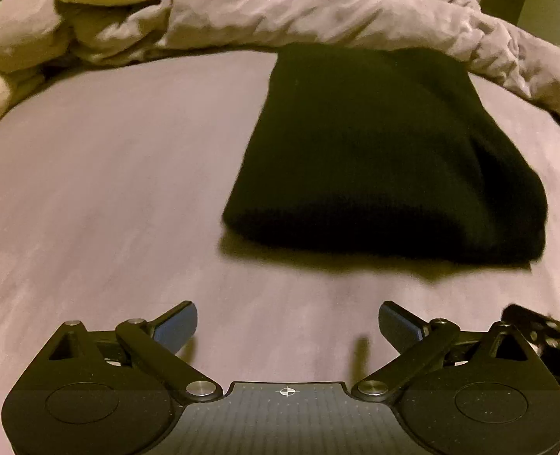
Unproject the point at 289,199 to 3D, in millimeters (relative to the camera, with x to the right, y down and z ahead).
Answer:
(6, -17, 174)

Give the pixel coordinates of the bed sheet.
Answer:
[110, 194]

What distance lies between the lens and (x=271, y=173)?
0.18 meters

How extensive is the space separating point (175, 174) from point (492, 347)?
0.26 m

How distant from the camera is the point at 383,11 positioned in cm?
40.1

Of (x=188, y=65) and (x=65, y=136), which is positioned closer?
(x=65, y=136)

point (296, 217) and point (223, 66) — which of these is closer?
point (296, 217)

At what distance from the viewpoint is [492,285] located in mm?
191

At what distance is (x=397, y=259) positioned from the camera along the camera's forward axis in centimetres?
20.2

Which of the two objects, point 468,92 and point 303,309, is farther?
point 468,92

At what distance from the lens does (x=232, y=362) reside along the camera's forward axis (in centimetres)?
15.9

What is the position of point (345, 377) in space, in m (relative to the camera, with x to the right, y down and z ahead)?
(0.039, 0.090, 0.154)

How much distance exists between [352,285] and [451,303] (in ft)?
0.26

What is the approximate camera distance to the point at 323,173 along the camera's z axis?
17.4 centimetres

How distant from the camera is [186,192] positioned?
0.24m

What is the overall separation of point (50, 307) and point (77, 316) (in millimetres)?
30

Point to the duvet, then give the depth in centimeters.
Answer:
(324, 11), 40.6 centimeters

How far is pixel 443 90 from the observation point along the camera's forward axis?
0.772ft

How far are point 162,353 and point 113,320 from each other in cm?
12.4
